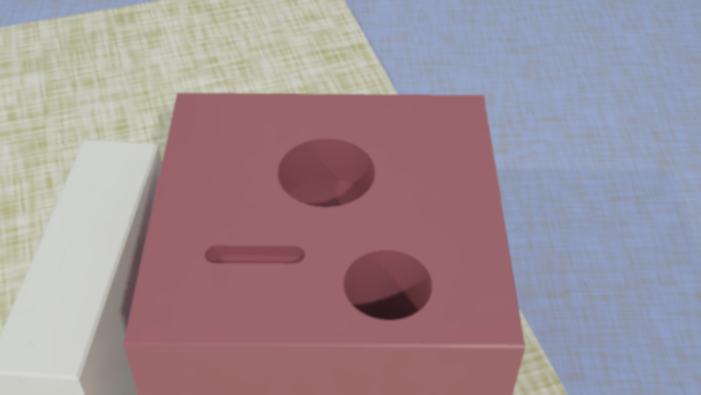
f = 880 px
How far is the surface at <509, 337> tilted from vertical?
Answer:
approximately 90°
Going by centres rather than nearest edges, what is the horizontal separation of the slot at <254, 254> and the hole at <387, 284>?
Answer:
approximately 3 centimeters
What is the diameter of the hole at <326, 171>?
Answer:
approximately 3 centimeters
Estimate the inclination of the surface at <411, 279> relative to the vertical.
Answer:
approximately 0°
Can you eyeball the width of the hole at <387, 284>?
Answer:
approximately 2 centimeters
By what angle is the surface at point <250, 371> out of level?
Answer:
approximately 90°
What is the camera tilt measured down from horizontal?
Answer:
approximately 46°
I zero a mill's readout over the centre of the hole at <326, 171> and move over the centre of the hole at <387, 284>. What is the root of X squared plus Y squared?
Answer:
approximately 4 centimeters
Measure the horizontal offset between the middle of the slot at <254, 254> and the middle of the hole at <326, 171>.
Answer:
approximately 3 centimeters
